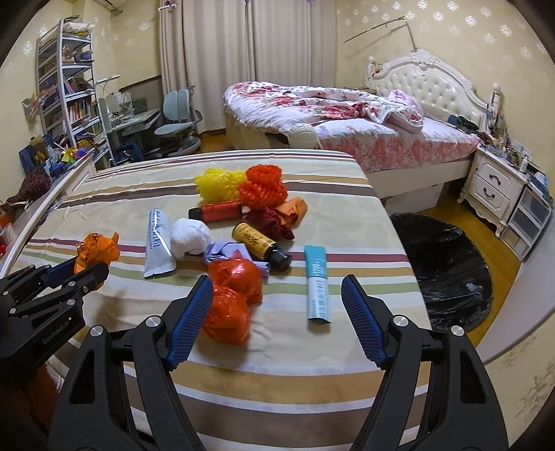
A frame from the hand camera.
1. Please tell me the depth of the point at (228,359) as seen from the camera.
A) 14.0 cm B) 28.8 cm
A) 14.0 cm
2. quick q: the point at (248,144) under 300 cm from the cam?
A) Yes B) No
A) Yes
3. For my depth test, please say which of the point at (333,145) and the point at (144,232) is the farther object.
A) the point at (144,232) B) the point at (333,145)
B) the point at (333,145)
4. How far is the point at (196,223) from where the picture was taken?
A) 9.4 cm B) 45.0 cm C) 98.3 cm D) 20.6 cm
D) 20.6 cm
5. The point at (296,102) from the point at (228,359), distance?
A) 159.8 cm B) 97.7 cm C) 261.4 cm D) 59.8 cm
B) 97.7 cm
